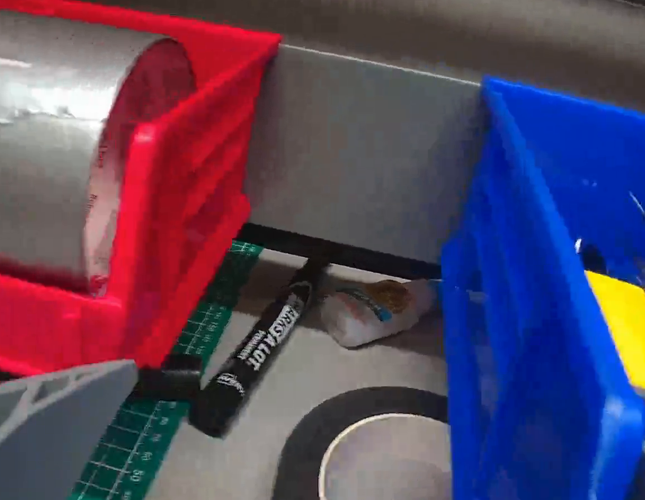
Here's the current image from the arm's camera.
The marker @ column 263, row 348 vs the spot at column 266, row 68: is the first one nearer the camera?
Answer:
no
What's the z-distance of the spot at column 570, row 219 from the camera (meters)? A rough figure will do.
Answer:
0.23 m
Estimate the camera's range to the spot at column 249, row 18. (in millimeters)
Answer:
313 mm
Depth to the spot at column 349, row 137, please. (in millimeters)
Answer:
223 mm
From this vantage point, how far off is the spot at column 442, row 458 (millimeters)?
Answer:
221 mm
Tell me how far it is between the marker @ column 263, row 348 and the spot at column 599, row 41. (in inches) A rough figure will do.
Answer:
10 in
